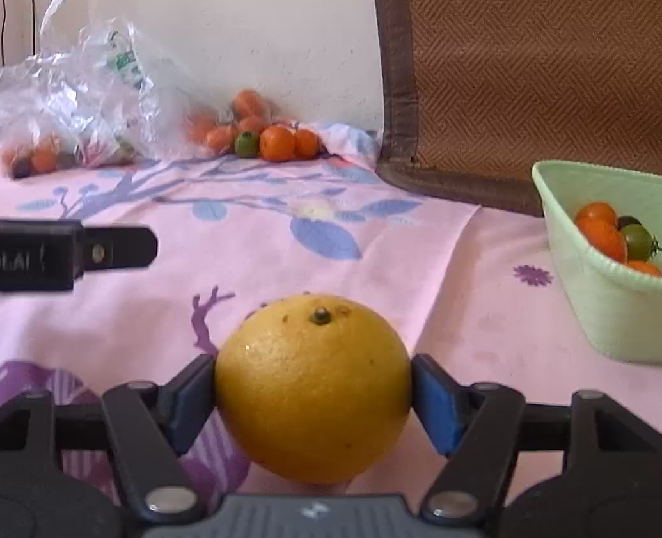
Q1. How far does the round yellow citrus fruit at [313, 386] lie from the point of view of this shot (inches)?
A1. 4.5 in

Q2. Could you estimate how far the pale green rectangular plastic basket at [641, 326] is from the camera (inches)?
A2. 7.1 in

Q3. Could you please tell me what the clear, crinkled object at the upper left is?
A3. It is a transparent plastic bag.

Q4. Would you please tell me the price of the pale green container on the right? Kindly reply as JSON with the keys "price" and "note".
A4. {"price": null, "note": "I'm sorry, but the price can't be determined from the photo."}

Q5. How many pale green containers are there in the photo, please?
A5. Just one.

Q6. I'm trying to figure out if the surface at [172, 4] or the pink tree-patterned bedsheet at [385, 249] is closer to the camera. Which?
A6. the pink tree-patterned bedsheet at [385, 249]

